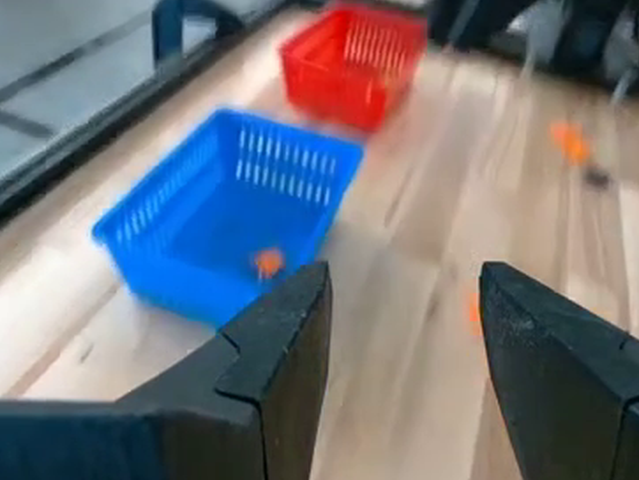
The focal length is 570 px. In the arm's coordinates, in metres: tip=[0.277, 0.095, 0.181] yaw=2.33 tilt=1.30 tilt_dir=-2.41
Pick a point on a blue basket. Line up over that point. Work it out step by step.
Blue basket: pixel (237, 198)
Going straight down, the gripper lands: below the picture
Gap right in the picture ≈ -0.082 m
Gap up in the picture ≈ 0.261 m
Picture right, in the arm's axes = (cos(yaw), sin(yaw)) = (cos(2.33), sin(2.33)) = (-0.688, 0.725)
Picture up, in the arm's axes = (-sin(yaw), cos(yaw)) = (-0.725, -0.688)
Move = gap right × picture right + gap up × picture up = -0.082 × (-0.688, 0.725) + 0.261 × (-0.725, -0.688) = (-0.133, -0.239) m
New position = tip + move = (0.277, 0.095) + (-0.133, -0.239) = (0.144, -0.144) m
Length of the move = √((-0.133)² + (-0.239)²) = 0.274 m
Lined up before moving (within 0.02 m)? 0.274 ≥ 0.02, so no
